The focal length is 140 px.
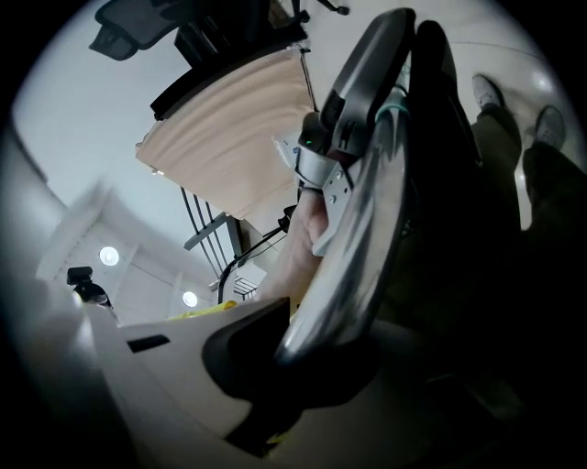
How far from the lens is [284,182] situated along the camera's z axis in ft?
6.434

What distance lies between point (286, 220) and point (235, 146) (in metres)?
1.016

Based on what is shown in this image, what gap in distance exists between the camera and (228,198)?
170.9 cm

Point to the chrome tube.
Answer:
(353, 248)

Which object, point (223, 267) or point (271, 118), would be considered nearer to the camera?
point (271, 118)

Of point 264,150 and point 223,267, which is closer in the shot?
point 264,150

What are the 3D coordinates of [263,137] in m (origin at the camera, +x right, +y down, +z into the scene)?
(-0.314, -0.982, 1.237)

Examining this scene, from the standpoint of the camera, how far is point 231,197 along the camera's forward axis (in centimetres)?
171.8

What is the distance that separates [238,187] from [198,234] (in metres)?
1.405

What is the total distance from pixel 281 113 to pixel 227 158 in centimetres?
69.7

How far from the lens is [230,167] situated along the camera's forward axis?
135.3cm

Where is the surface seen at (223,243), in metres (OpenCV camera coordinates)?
(-1.530, 0.203, 2.795)

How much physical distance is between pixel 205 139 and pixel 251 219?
1494 millimetres

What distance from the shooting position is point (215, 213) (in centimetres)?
224.5

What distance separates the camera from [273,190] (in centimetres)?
200.6

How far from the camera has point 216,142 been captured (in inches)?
41.43

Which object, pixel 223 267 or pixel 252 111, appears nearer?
pixel 252 111

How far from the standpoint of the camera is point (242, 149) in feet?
4.094
